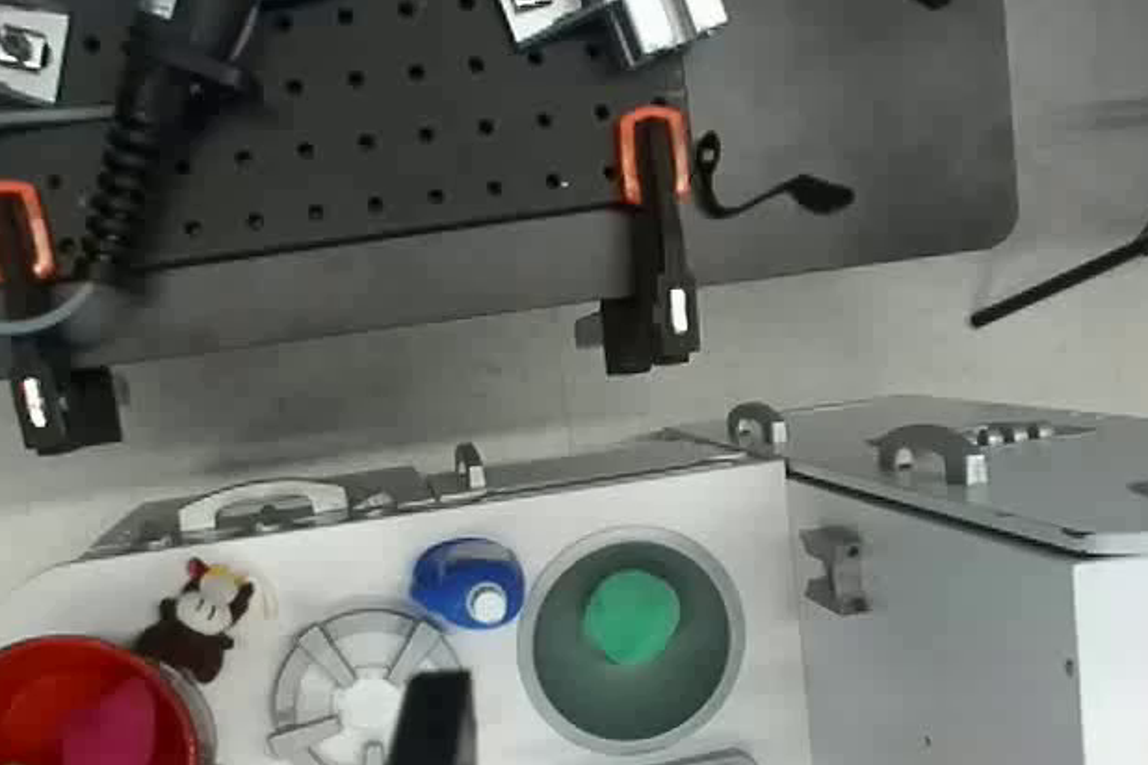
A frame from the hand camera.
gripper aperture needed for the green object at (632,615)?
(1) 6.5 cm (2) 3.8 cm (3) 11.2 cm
(1) 6.5 cm
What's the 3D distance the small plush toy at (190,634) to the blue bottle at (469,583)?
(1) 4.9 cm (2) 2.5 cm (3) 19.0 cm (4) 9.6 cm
(3) 19.0 cm
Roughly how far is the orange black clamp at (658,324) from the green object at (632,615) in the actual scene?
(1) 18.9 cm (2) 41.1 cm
(2) 41.1 cm
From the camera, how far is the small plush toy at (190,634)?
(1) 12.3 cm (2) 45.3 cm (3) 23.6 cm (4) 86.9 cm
(4) 86.9 cm
